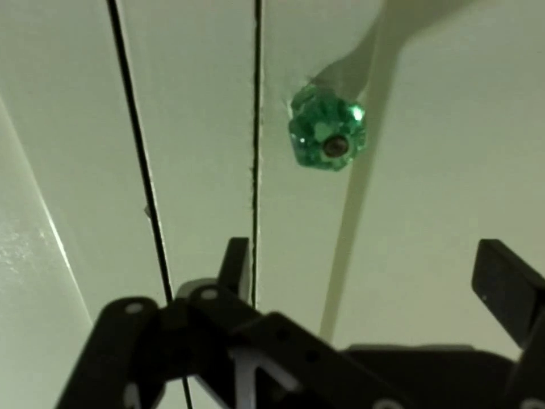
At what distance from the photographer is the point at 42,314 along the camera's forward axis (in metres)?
0.242

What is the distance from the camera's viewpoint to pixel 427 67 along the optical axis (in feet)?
0.558

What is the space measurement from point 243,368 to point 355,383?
0.031 m

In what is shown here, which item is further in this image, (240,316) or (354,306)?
(354,306)

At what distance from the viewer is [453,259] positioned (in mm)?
255

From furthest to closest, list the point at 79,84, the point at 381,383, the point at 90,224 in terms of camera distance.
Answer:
the point at 90,224
the point at 79,84
the point at 381,383

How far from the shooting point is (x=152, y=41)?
14.7 cm

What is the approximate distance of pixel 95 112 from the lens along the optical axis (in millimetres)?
162

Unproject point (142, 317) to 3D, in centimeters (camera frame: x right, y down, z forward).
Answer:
(-3.2, 2.8, 10.3)

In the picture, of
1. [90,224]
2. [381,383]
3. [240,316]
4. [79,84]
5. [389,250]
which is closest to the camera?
[381,383]

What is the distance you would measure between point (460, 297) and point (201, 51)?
0.776ft

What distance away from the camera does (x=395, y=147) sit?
0.636 feet

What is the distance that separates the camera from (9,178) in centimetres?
17.8

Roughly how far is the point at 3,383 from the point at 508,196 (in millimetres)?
342

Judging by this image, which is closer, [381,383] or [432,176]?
[381,383]

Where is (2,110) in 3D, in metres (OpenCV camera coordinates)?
(-0.100, -0.035, 0.158)

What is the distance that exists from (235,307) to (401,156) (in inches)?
4.88

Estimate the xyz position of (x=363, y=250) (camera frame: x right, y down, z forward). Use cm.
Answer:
(5.2, 2.7, 24.0)

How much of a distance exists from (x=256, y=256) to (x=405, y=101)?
0.360ft

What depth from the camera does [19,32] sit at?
141mm

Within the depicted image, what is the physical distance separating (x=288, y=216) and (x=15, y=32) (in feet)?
0.437

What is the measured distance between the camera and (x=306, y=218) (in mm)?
214

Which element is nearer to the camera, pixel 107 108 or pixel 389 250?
pixel 107 108
